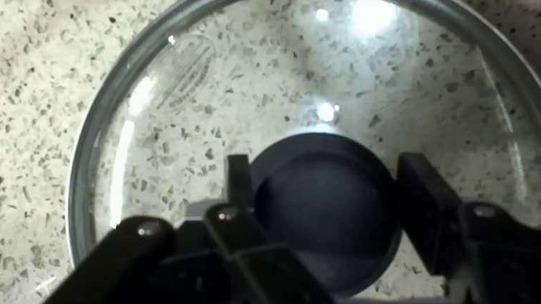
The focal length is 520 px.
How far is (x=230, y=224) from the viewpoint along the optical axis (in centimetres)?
12.4

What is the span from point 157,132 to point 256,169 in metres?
0.069

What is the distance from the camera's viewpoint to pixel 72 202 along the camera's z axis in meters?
0.209

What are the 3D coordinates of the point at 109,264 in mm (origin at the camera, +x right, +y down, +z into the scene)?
(-33, 23, 105)

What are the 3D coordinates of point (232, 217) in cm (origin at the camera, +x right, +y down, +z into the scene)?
(-0.9, 1.6, 12.6)

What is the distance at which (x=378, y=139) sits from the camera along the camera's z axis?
21.1 centimetres

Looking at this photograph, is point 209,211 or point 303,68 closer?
point 209,211

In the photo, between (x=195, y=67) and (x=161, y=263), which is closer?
(x=161, y=263)

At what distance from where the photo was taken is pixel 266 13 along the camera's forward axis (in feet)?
0.706

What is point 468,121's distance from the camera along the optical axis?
210mm

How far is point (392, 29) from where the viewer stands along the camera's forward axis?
0.212 m

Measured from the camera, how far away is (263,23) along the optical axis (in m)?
0.215

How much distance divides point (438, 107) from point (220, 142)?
0.088m

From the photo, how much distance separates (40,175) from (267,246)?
149 mm

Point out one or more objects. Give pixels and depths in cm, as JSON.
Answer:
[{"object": "lid", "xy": [315, 54], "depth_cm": 21.4}]

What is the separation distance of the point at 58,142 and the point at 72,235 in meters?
0.041

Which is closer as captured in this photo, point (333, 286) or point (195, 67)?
point (333, 286)

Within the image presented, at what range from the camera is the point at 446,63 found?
21.1 cm
